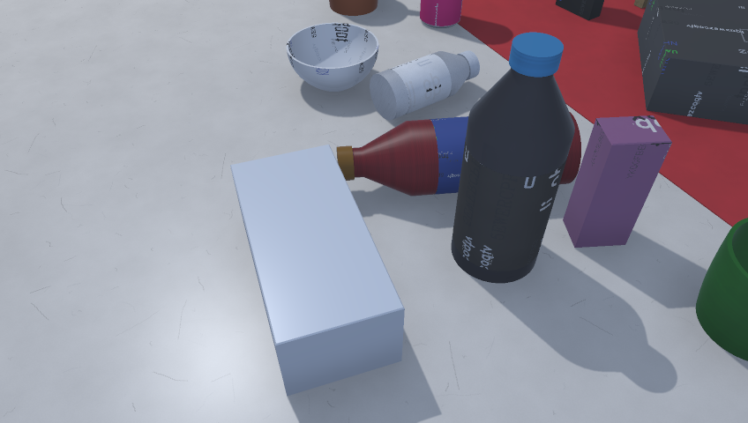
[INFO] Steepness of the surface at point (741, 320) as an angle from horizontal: 86 degrees
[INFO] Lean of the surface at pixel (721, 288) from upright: 3 degrees
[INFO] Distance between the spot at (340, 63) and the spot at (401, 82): 12.6 cm
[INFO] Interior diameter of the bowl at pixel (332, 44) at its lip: 9.5 cm
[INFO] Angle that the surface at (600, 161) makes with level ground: 90 degrees
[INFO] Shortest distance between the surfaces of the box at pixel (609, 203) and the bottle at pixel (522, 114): 3.2 cm
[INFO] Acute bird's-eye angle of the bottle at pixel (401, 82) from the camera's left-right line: 34 degrees
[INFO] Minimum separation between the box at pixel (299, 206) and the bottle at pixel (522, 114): 7.3 cm
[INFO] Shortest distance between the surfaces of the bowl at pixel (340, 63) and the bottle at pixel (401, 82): 1.6 cm
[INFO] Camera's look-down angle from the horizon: 45 degrees
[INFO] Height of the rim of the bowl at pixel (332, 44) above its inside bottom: 4.2 cm
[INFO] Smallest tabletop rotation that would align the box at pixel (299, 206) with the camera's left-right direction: 71 degrees
